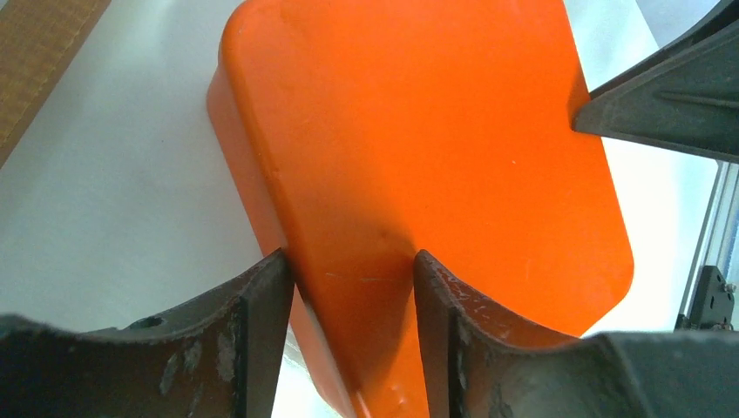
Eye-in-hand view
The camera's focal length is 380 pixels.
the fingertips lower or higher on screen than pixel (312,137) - lower
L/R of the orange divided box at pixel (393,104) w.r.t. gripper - right
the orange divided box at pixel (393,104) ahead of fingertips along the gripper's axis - 32 mm
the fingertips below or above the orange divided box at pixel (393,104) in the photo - below
